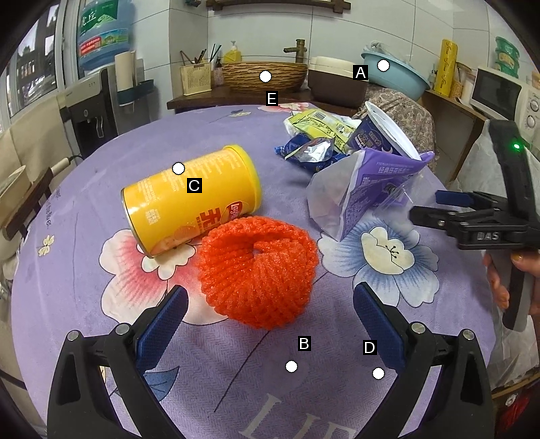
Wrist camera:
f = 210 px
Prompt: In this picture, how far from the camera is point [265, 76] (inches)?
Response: ~25.1 inches

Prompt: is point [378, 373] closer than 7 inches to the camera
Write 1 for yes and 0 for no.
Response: 1

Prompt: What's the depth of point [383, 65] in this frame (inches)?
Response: ~22.0 inches

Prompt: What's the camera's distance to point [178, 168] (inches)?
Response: ~6.1 inches

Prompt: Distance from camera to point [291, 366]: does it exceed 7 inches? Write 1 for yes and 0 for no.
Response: 0

